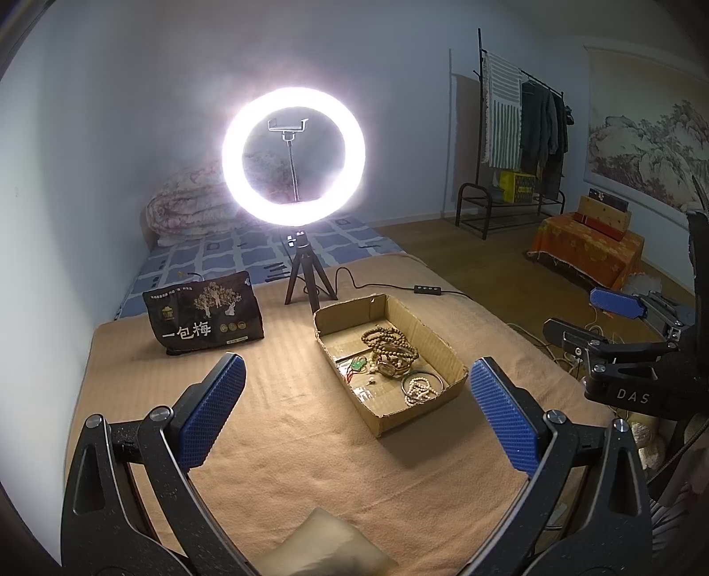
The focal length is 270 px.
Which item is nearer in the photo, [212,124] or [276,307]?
[276,307]

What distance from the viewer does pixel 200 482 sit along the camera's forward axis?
0.26 metres

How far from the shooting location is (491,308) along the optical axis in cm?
115.1

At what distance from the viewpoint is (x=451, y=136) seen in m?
1.99

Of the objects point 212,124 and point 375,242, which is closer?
point 375,242

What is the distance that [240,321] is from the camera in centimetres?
50.3

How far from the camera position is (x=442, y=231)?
6.691ft

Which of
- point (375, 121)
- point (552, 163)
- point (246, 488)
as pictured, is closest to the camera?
point (246, 488)

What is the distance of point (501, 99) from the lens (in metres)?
1.54

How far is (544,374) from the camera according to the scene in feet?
1.37

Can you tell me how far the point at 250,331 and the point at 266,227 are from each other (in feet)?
2.60

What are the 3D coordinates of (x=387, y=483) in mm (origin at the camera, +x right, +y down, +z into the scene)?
(42, 267, 284)

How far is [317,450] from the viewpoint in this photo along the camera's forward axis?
12.90 inches

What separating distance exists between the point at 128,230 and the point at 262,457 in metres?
1.02

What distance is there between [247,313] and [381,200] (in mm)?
1730

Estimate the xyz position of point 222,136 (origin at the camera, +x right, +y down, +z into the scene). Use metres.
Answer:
(-0.787, -0.846, 1.310)

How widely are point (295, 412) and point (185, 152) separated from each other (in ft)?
5.18

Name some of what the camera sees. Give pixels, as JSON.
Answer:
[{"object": "lit white ring light", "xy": [294, 157]}]
